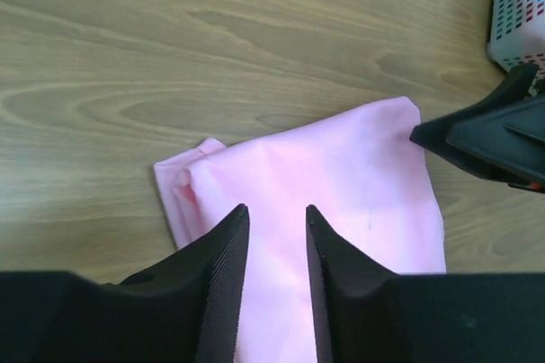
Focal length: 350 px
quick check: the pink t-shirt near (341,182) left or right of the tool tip right
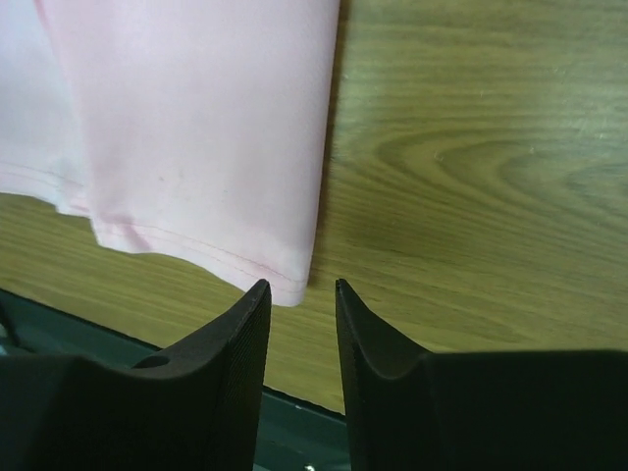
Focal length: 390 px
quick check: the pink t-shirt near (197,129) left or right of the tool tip left
